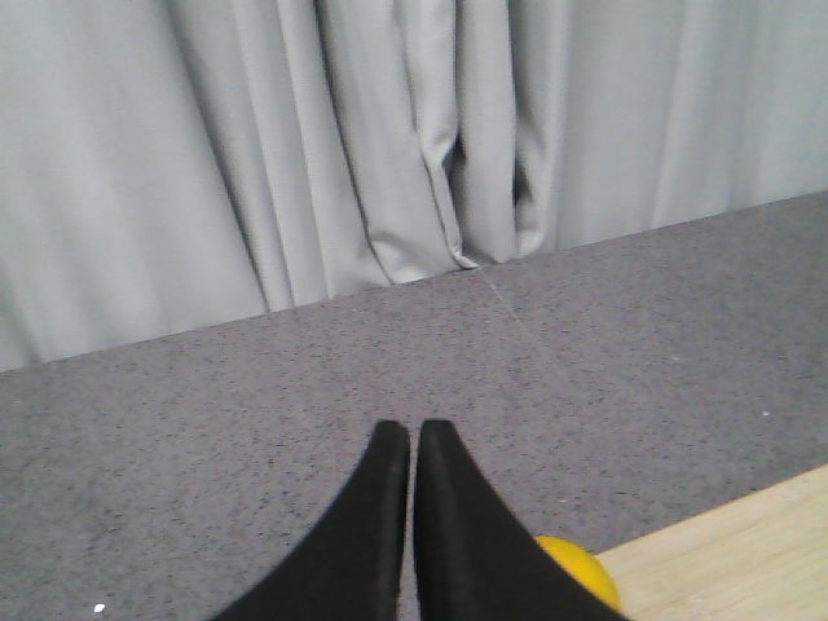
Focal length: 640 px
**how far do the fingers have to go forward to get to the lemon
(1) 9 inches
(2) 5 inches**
2

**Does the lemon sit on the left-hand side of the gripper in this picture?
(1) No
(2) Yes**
1

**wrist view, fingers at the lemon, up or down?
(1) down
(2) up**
1

